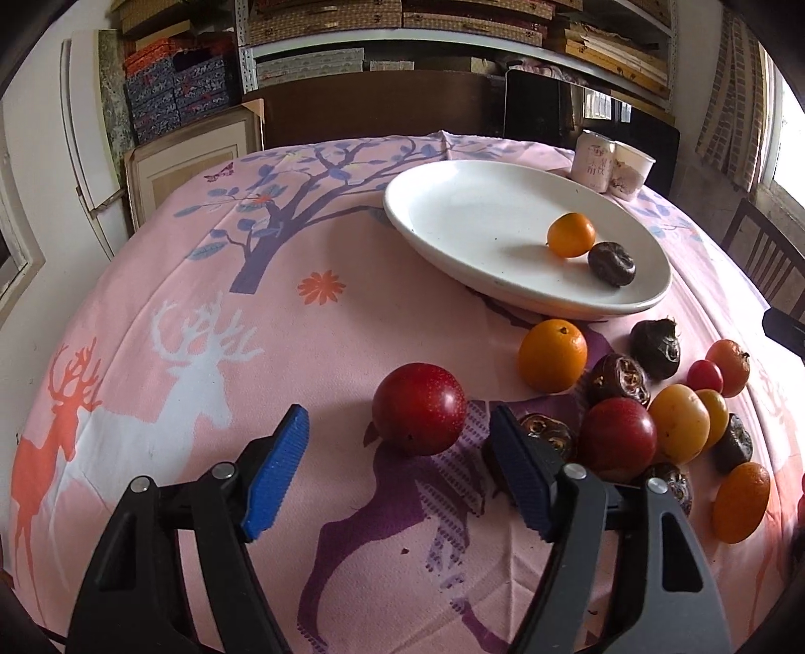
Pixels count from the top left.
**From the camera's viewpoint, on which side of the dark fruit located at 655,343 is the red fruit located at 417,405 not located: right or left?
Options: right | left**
right

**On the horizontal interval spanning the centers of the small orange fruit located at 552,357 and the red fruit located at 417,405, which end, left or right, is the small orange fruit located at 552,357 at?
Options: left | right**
right

